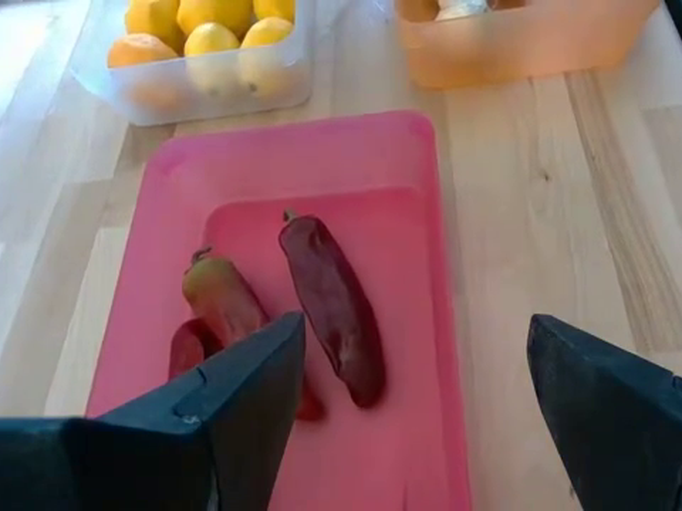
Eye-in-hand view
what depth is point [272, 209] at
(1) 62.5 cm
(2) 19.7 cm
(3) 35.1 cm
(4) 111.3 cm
(3)
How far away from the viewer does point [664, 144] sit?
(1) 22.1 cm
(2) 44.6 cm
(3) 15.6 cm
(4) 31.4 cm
(4)
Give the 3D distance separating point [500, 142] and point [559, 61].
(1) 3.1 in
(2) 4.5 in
(1)
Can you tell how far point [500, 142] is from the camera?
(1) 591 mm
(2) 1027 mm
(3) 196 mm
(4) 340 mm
(4)
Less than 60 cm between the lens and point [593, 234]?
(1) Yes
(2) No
(1)
